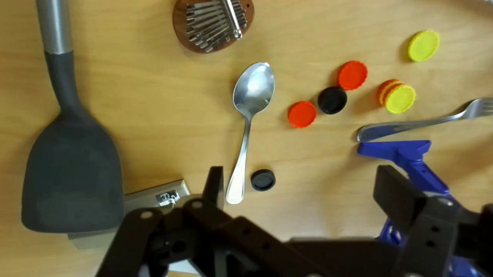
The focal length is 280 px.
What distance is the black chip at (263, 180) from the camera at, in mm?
357 millimetres or so.
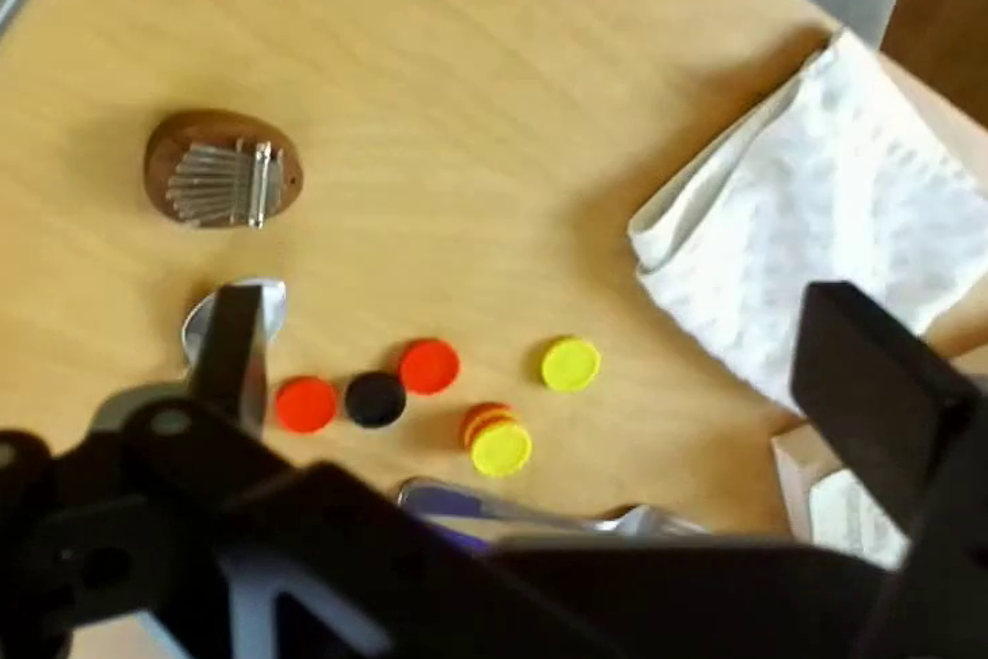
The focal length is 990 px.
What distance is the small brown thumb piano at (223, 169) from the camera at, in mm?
429 millimetres or so.
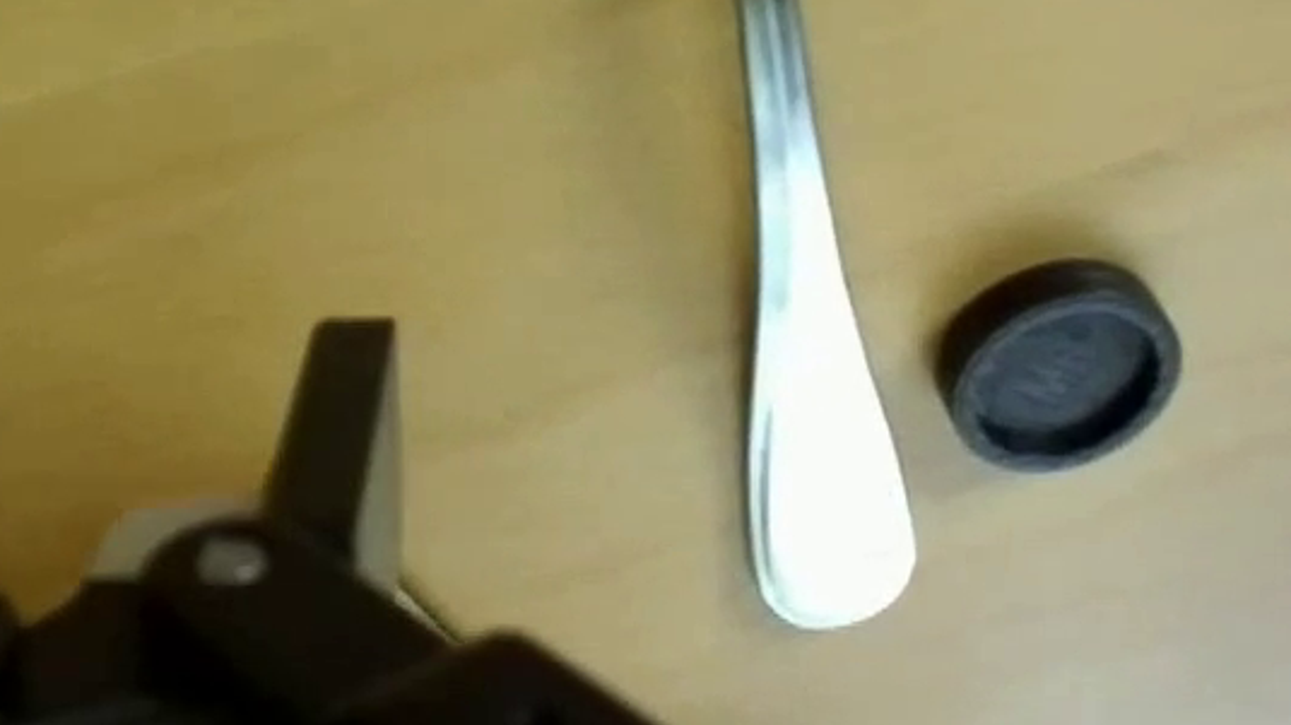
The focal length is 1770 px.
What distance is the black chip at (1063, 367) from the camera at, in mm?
234 millimetres or so.
